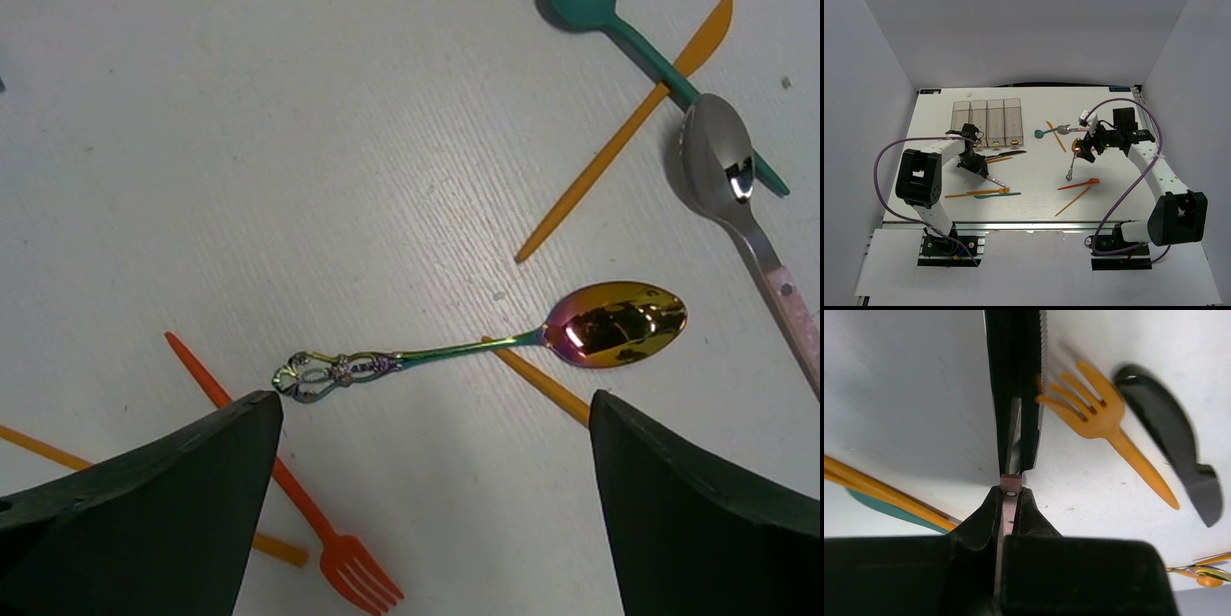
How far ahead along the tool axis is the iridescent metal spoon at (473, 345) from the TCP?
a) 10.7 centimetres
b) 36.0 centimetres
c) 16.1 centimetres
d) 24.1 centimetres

a

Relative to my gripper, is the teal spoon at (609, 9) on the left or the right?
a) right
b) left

a

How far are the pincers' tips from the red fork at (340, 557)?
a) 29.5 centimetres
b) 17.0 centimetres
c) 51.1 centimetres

b

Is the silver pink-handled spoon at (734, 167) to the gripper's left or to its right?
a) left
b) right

b

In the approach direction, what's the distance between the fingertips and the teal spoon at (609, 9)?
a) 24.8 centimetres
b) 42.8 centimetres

a

